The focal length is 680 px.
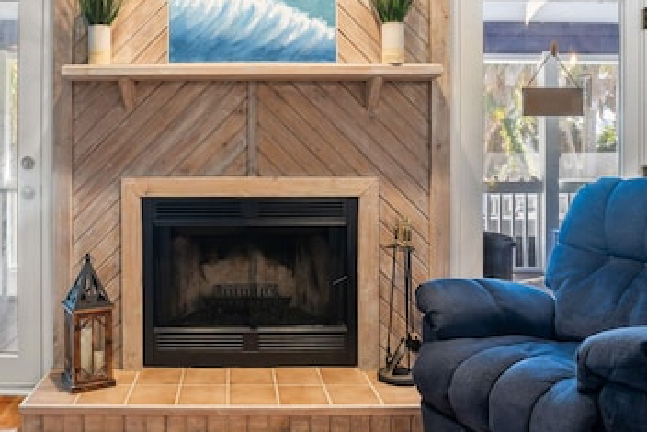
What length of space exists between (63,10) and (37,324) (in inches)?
57.2

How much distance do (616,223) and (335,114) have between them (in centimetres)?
125

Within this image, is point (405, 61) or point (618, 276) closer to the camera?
point (618, 276)

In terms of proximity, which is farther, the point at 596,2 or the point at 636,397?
the point at 596,2

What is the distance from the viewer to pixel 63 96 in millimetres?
2960

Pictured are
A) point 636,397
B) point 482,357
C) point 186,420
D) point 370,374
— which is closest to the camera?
point 636,397

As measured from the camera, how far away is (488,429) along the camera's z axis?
2052mm

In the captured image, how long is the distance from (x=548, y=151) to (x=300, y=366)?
154 centimetres

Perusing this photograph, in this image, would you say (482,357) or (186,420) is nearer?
(482,357)

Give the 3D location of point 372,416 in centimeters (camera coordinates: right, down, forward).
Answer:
(18, 77, 272)

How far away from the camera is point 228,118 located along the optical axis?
3.05 m

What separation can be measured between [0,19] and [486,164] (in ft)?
7.77

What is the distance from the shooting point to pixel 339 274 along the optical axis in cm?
319

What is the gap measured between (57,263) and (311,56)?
1501mm

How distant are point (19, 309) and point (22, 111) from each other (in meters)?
0.92

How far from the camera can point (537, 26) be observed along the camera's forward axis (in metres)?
3.24

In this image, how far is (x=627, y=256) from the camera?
2.43 metres

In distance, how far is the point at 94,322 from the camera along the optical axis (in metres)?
2.79

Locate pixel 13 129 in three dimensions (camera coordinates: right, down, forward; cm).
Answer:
(-144, -40, 300)

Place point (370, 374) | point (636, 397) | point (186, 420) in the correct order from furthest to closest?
point (370, 374), point (186, 420), point (636, 397)

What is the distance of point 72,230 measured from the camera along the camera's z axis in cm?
302

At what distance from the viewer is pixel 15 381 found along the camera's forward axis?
3.07 meters

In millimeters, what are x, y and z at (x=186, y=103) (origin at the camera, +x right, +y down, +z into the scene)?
(-632, -516, 3034)
